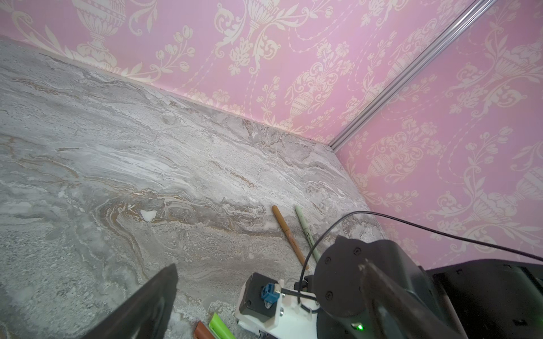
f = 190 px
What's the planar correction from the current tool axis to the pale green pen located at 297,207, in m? right 0.07m, then down 0.22m
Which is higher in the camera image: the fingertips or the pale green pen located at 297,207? the pale green pen located at 297,207
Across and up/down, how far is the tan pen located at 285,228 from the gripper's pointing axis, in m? right 0.03m, then down 0.21m
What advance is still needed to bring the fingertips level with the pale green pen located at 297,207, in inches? 13in
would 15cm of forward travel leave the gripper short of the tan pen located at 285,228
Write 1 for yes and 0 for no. 1
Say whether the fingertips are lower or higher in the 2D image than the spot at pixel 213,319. higher
